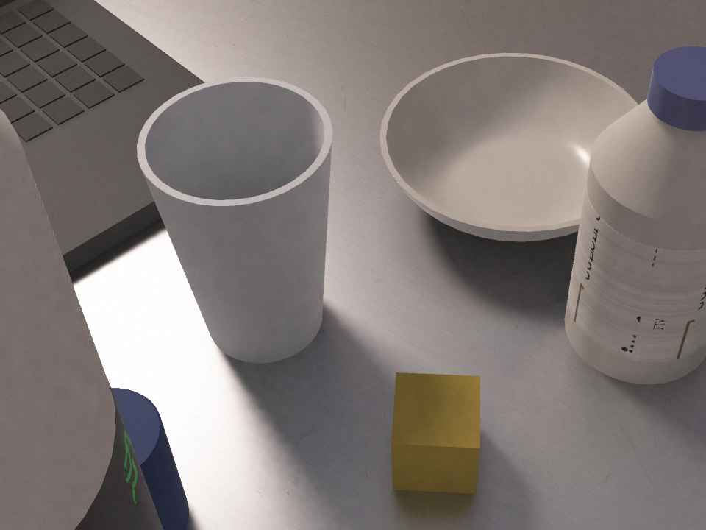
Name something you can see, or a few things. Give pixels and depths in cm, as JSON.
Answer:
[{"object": "bowl", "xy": [501, 142], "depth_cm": 53.3}]

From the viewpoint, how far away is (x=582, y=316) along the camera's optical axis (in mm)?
429

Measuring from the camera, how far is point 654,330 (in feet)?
1.338

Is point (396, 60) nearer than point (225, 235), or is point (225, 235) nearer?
point (225, 235)

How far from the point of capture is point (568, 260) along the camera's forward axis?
482mm

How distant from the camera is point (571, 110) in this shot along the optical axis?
0.530m

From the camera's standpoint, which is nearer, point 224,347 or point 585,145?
point 224,347

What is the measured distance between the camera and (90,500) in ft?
0.757

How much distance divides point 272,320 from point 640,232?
0.149m

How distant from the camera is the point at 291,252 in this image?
1.303 ft

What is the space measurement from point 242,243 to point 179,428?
94mm

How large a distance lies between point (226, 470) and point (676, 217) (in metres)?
0.197

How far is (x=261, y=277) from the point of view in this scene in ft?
1.315

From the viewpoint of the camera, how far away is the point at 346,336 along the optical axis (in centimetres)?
45.8

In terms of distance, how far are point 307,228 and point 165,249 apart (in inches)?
5.01

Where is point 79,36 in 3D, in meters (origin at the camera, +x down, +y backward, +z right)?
(-0.130, -0.598, -0.156)

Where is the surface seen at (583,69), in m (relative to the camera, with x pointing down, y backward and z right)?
(-0.098, -0.524, 0.115)

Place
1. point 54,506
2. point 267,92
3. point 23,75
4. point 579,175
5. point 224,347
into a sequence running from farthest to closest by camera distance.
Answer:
point 23,75
point 579,175
point 224,347
point 267,92
point 54,506
